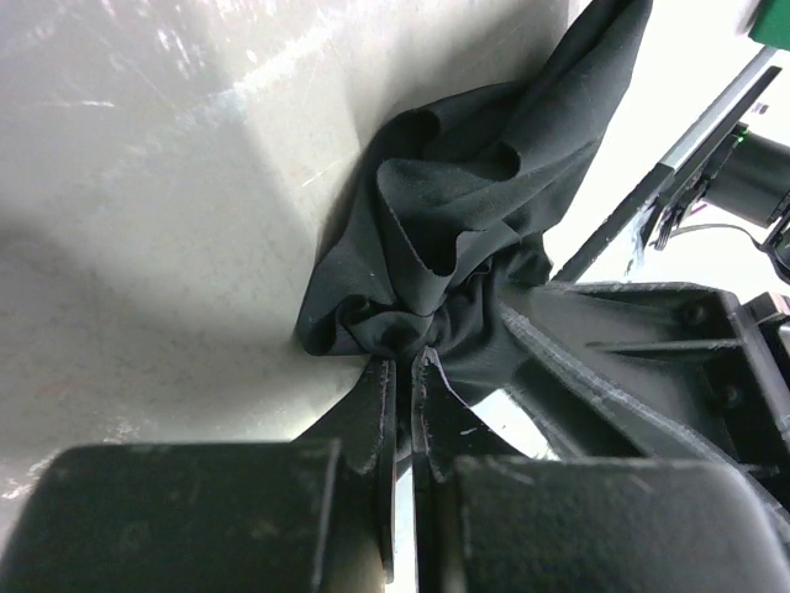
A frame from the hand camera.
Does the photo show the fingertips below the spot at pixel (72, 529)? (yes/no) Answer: no
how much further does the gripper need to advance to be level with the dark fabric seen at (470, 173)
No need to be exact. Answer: 13 mm
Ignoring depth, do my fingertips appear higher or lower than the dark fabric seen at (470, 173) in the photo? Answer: lower
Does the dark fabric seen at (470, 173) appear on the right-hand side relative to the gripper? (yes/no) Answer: yes
